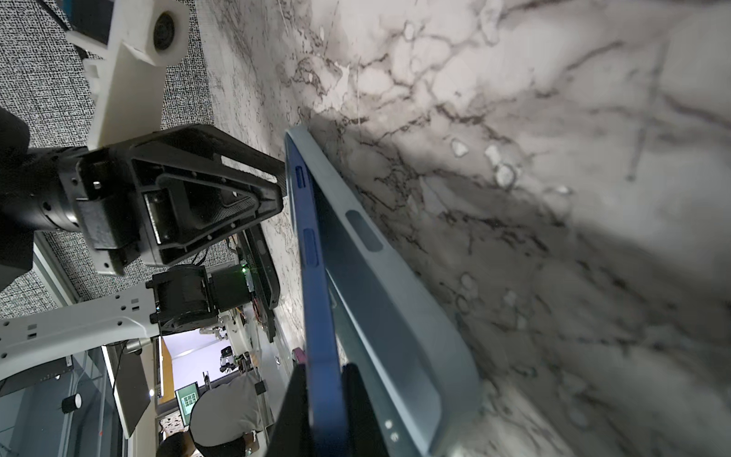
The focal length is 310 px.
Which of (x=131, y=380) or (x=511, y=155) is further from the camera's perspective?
(x=131, y=380)

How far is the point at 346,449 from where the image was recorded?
68 mm

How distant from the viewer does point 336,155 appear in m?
0.15

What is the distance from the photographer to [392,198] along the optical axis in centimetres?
11.6

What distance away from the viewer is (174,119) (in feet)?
1.88

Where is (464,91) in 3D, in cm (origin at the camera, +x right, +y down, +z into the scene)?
(2.4, -3.2, 7.8)

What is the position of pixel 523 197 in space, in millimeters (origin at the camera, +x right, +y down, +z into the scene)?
(34, -7, 72)

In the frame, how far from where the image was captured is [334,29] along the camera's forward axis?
119 millimetres

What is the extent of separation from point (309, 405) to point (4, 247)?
0.26m

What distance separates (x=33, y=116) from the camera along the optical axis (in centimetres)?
46.3

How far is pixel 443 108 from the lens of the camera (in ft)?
0.28

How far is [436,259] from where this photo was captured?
0.338ft

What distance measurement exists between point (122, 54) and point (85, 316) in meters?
0.37

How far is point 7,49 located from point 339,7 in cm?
65.2

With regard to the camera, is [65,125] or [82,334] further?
[65,125]

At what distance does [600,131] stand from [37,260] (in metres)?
0.86

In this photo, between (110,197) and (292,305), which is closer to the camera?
(110,197)
